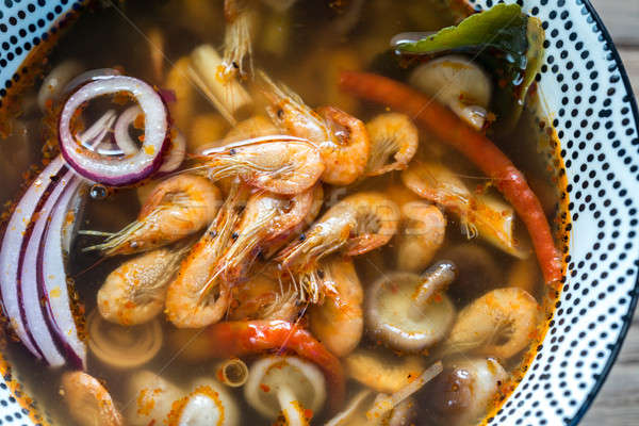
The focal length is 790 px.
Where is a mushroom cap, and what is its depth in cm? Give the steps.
Position in the image: (400, 317)
Endpoints: (366, 294), (445, 333)
Apparent size = sqrt((445 - 366)^2 + (333 - 294)^2) = 88 px
Actual size: about 2.6 cm
Depth = focal length * actual size / apparent size = 790 * 2.6 / 88 = 23.3 cm
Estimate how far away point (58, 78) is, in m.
0.239
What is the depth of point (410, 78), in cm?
24.4
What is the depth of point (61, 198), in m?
0.232
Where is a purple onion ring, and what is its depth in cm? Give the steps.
Position in the image: (128, 162)
Endpoints: (76, 171), (159, 95)
Apparent size = sqrt((159 - 76)^2 + (171 - 95)^2) = 113 px
Actual size: about 3.3 cm
Depth = focal length * actual size / apparent size = 790 * 3.3 / 113 = 23.1 cm
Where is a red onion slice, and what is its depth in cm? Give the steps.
Position in the image: (31, 278)
Endpoints: (46, 361), (63, 167)
Apparent size = sqrt((63 - 46)^2 + (361 - 167)^2) = 195 px
Actual size: about 5.6 cm
Depth = focal length * actual size / apparent size = 790 * 5.6 / 195 = 22.7 cm
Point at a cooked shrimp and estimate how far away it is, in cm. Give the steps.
Position in the image: (199, 272)
Endpoints: (183, 327), (238, 186)
Apparent size = sqrt((238 - 183)^2 + (327 - 186)^2) = 151 px
Actual size: about 4.3 cm
Depth = focal length * actual size / apparent size = 790 * 4.3 / 151 = 22.5 cm
